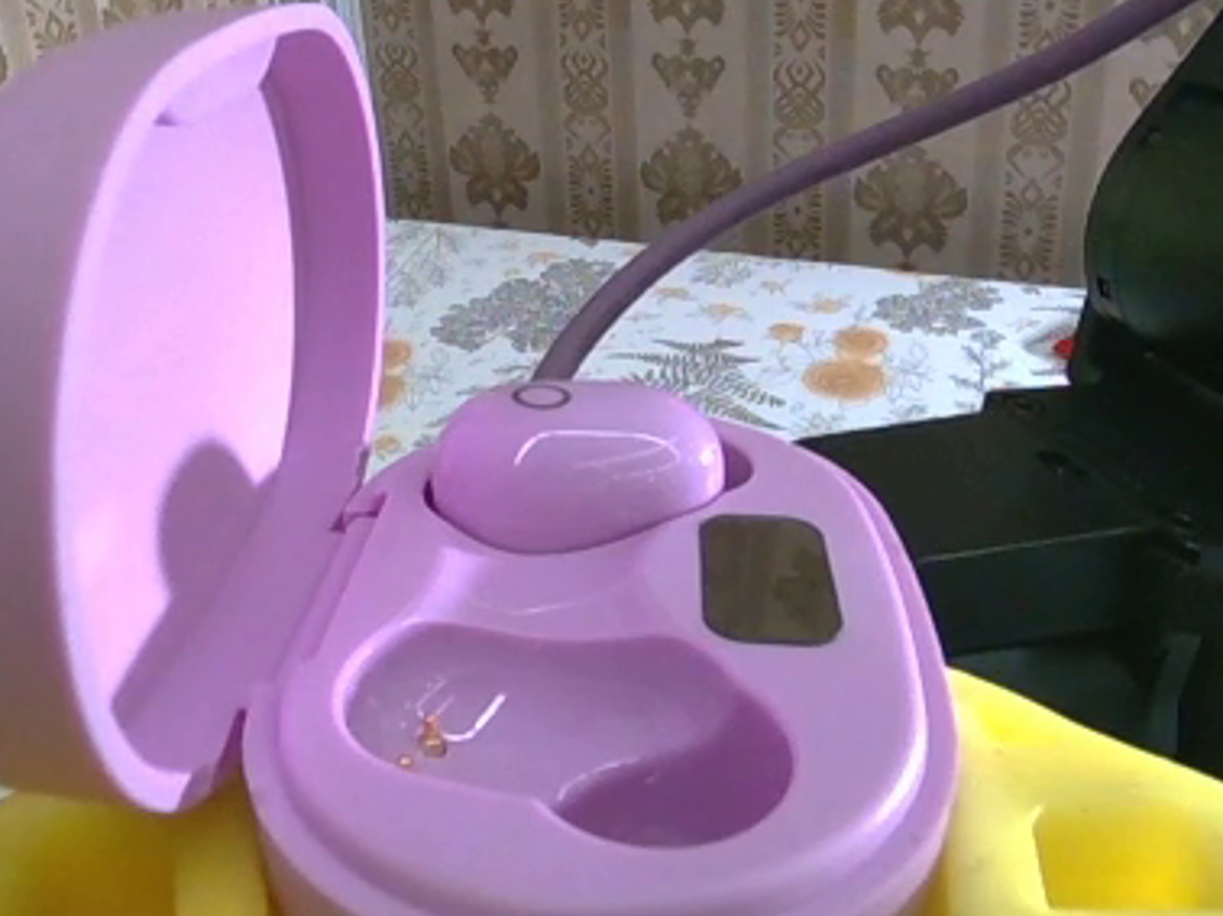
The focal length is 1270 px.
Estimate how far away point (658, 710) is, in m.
0.071
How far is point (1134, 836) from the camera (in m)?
0.067
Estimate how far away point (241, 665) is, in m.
0.075
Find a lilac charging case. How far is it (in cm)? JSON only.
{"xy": [603, 804], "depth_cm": 6.7}
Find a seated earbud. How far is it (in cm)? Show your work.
Position in the image: (548, 467)
Opposite edges: (435, 467), (723, 467)
Size in the image = 723 - 435 = 288 px
Actual size ≈ 2.1 cm
Distance from the camera = focal length · actual size / size in the image = 1270 · 2.1 / 288 = 9.3 cm
